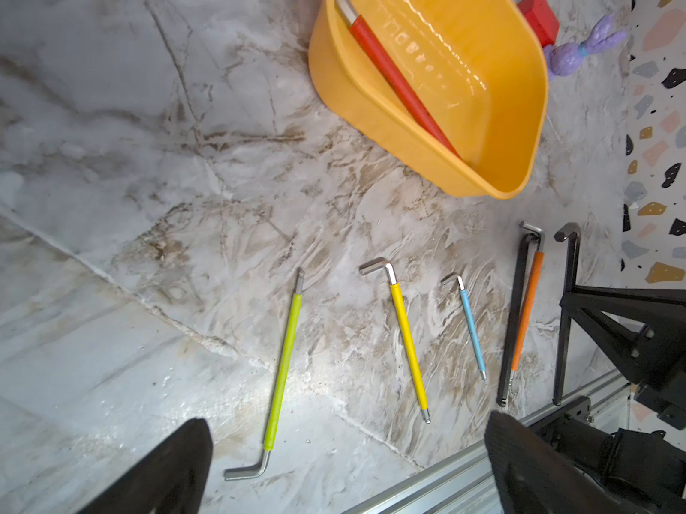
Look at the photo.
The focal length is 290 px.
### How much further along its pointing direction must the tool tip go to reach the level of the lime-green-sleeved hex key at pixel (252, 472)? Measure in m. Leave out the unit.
0.077

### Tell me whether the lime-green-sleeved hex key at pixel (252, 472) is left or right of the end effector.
left

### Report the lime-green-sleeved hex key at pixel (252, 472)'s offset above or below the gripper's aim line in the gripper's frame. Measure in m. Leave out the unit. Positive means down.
0.156

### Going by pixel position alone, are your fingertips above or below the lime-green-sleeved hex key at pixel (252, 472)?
above

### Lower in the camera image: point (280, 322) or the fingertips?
the fingertips

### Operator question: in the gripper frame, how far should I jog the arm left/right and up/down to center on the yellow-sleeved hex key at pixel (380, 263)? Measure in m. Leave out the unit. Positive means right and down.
0.031, 0.036

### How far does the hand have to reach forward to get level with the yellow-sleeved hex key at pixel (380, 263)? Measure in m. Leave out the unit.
0.190

